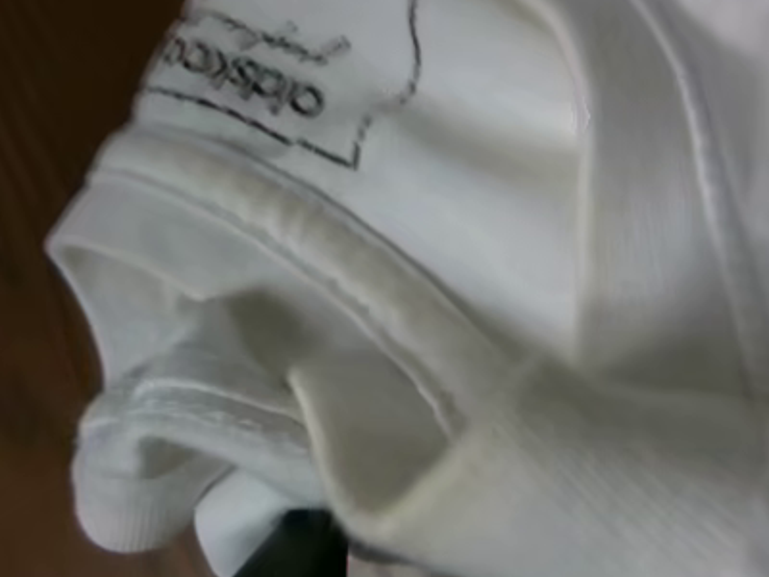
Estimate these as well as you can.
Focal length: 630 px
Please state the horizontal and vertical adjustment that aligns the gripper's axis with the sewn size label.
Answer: The planar move that aligns the end effector with the sewn size label is 2.1 centimetres to the left and 6.5 centimetres up.
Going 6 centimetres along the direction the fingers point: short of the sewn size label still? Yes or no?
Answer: No
